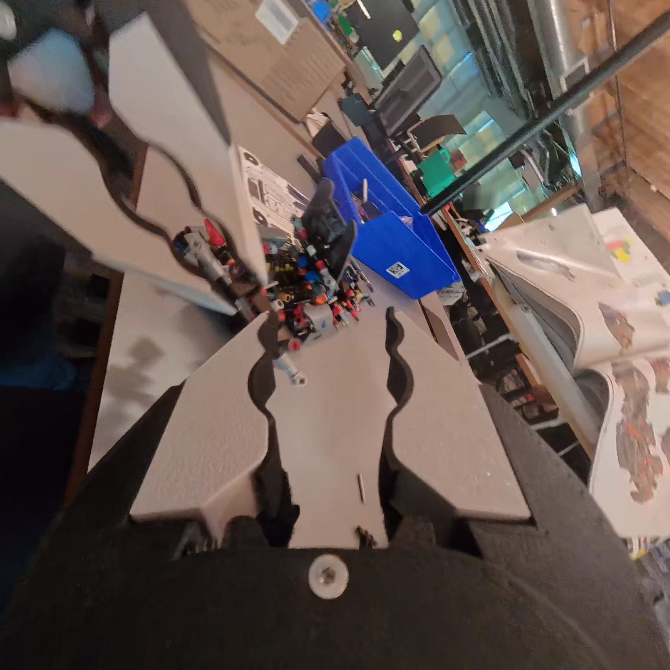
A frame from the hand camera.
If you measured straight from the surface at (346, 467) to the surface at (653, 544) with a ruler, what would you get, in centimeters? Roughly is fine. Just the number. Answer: 48
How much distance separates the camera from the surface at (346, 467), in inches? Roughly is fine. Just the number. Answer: 12
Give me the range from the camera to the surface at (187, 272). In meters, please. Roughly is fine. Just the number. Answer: 0.14
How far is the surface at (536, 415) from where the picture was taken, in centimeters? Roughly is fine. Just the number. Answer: 127
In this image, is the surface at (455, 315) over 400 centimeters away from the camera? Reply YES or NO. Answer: NO
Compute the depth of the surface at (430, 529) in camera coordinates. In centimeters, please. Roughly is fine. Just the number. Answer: 6
